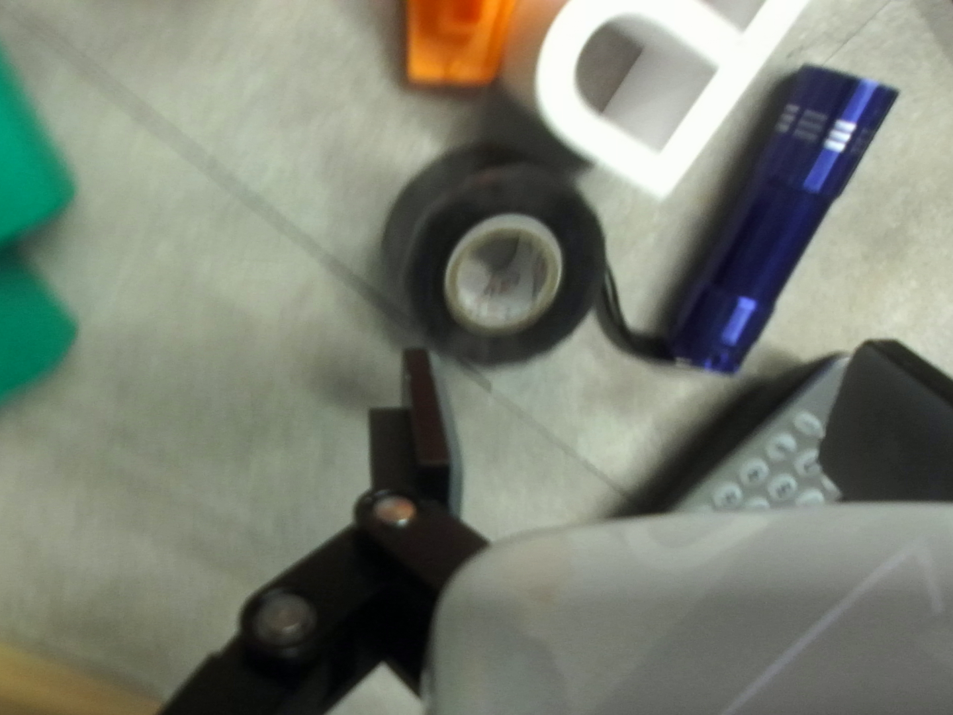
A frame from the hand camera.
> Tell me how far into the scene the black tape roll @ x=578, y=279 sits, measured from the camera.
Around 196 millimeters
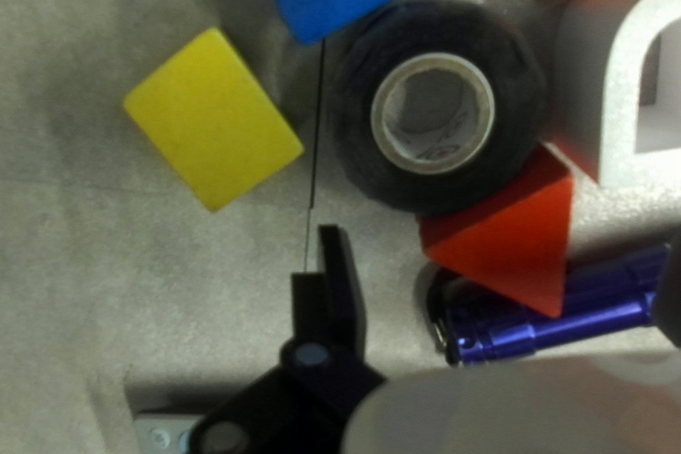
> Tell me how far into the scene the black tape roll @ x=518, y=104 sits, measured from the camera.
Around 143 millimeters
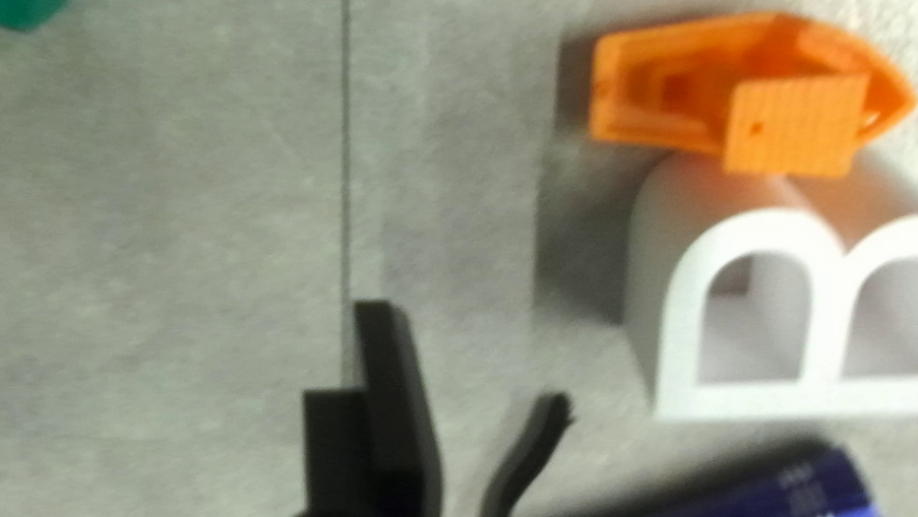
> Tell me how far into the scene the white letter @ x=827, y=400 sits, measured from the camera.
Around 230 millimeters
